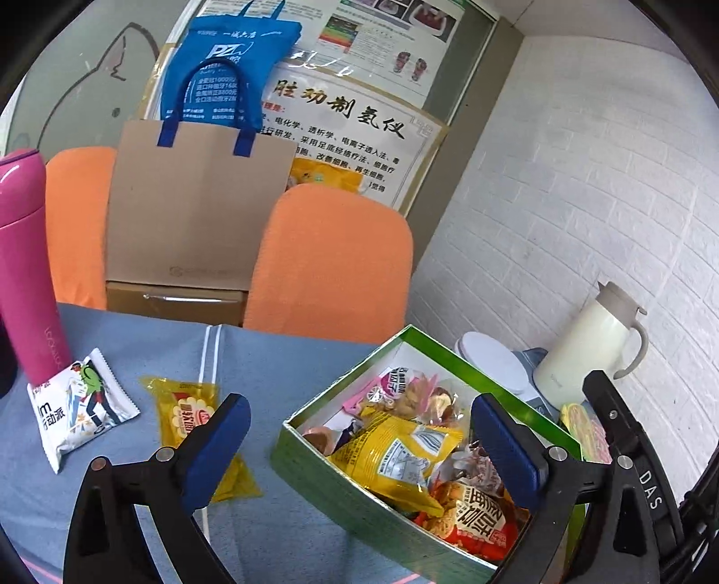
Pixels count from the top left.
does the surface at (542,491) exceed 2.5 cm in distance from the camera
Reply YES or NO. YES
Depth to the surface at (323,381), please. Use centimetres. 28.7 cm
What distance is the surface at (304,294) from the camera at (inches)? 21.5 in
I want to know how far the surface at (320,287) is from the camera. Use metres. 0.556 m
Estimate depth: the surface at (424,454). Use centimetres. 16.0 cm
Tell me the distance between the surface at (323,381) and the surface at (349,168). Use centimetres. 70.4 cm
